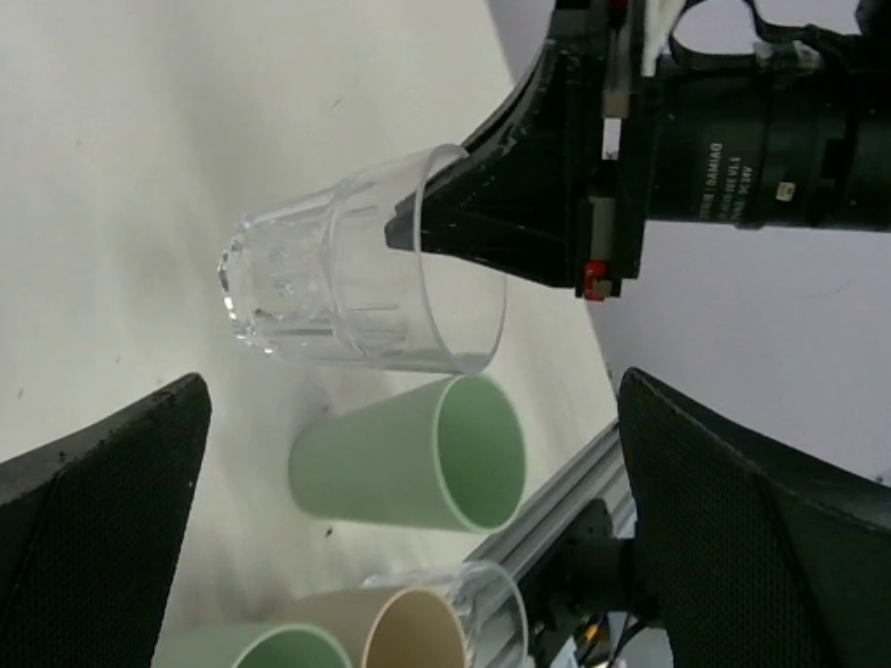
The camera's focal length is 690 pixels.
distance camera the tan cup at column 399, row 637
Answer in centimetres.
About 37 cm from the camera.
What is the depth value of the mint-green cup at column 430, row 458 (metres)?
It's about 0.34 m away.
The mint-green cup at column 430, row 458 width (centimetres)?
Somewhere near 7 cm.
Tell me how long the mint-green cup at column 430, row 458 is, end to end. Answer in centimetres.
I'd put the mint-green cup at column 430, row 458 at 14 cm.
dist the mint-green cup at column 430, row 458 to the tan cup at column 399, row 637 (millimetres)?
It's about 107 mm.
